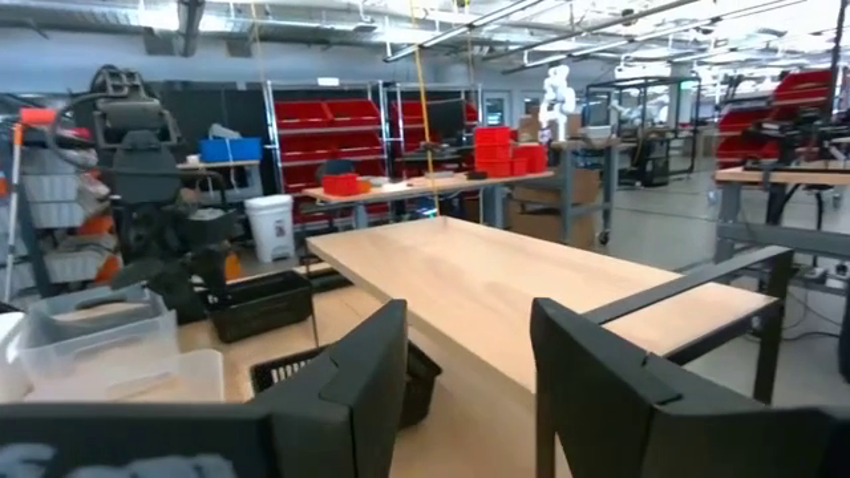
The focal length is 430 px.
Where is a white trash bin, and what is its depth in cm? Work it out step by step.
Location: (270, 207)
Opposite edges: (267, 197), (277, 257)
Apparent size = √((277 − 267)² + (257 − 197)²) = 61 px
Physical size ≈ 52.6 cm
Distance from the camera = focal length × physical size ÷ apparent size = 430 × 52.6 ÷ 61 = 370.8 cm
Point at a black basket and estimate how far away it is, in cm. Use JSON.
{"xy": [420, 389], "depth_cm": 38.5}
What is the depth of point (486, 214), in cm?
348.1
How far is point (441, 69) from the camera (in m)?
4.988
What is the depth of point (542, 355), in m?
0.097
